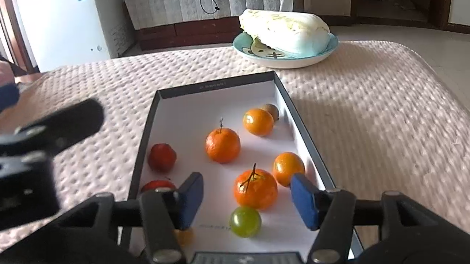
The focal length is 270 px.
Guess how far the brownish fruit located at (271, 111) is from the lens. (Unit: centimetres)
33.3 centimetres
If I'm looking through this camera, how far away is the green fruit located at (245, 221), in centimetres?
20.6 centimetres
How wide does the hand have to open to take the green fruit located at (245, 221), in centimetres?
2.6 centimetres
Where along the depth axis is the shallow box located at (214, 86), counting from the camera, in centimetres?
37.9 centimetres
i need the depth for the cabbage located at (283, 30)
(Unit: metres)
0.465 metres
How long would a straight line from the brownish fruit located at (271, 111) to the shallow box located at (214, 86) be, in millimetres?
95 millimetres
